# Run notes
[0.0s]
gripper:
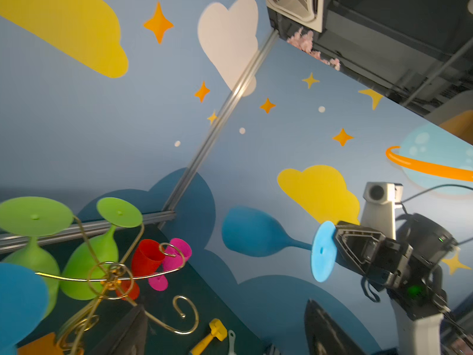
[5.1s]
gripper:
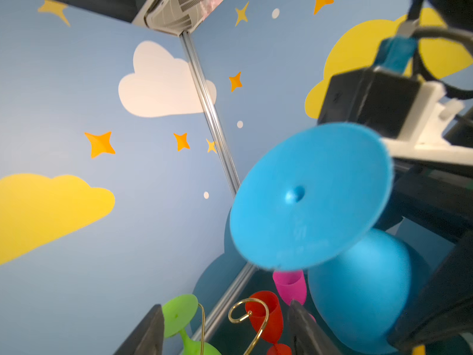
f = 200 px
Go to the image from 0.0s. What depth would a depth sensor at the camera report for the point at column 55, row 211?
Approx. 25.6 cm
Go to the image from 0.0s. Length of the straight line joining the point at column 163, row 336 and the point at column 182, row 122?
Approx. 63.3 cm
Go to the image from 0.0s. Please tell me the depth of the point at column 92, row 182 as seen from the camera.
Approx. 55.2 cm
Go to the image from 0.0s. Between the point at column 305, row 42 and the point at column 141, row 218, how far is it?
Approx. 90.5 cm
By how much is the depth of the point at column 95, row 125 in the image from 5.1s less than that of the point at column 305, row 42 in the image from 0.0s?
42.5 cm
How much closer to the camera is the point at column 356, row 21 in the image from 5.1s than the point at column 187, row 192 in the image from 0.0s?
40.9 cm
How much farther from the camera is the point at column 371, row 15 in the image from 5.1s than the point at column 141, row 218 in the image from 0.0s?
16.6 cm
